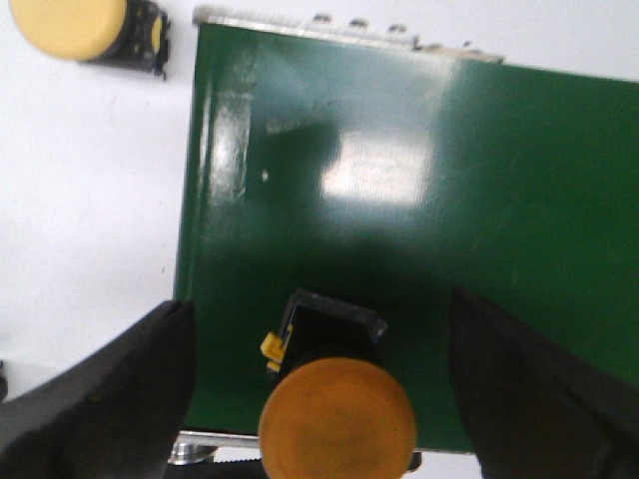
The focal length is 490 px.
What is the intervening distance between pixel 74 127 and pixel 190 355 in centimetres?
17.7

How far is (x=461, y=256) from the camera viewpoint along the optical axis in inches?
7.50

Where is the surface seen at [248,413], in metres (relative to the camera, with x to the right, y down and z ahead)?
(-0.029, 0.078, 0.195)

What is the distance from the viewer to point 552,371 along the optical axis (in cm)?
8.1

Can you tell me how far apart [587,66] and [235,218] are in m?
0.19

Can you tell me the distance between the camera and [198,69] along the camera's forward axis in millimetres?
181

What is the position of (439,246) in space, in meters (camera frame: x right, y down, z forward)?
(0.046, 0.011, 0.190)

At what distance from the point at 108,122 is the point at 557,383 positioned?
0.23 metres

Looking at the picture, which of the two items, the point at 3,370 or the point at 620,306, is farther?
the point at 3,370

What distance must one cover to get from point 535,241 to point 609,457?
0.14m

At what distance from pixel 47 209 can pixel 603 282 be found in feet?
0.84

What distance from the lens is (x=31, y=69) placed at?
24.1 centimetres

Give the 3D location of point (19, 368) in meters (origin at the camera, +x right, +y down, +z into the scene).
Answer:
(-0.158, 0.080, 0.259)

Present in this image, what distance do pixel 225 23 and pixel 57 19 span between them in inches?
2.27

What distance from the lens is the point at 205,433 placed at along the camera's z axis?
7.67 inches

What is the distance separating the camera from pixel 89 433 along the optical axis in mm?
71

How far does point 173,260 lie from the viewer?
0.837ft

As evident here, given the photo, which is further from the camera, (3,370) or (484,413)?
(3,370)

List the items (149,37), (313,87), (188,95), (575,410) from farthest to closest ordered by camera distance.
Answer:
(188,95)
(149,37)
(313,87)
(575,410)

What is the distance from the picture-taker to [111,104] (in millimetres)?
244

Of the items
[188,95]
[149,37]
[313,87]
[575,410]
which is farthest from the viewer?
[188,95]

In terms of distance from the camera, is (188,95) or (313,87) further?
(188,95)

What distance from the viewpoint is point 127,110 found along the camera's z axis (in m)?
0.24
